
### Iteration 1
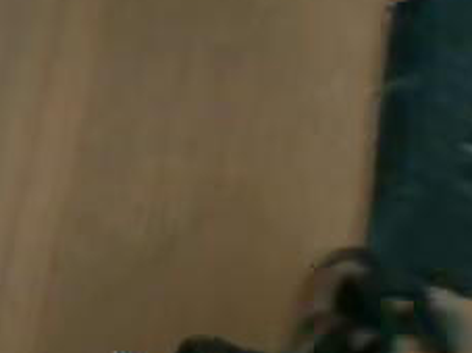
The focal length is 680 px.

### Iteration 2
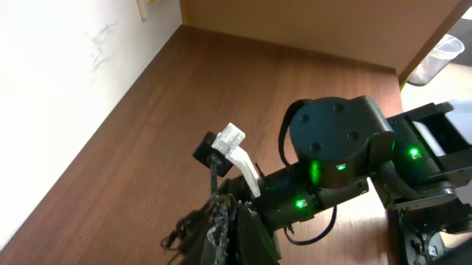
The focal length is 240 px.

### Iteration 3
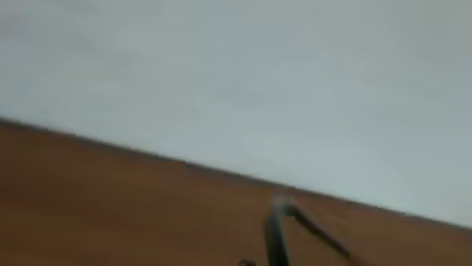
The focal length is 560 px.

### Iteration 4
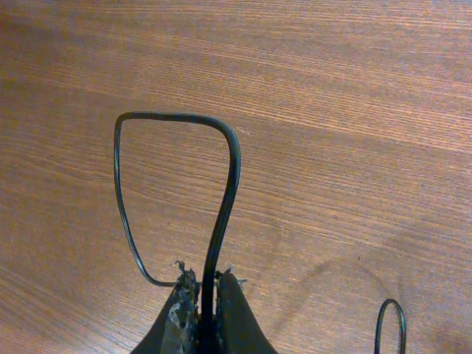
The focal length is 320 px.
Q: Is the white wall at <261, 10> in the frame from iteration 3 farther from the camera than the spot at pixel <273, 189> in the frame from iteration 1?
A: No
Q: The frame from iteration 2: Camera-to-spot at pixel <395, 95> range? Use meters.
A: 0.743 m
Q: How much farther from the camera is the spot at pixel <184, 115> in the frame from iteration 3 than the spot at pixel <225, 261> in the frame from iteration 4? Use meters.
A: 0.181 m
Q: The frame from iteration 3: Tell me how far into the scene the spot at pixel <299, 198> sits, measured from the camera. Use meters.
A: 0.586 m
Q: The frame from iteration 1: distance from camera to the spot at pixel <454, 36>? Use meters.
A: 0.099 m
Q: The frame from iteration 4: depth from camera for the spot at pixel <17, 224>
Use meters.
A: 0.348 m
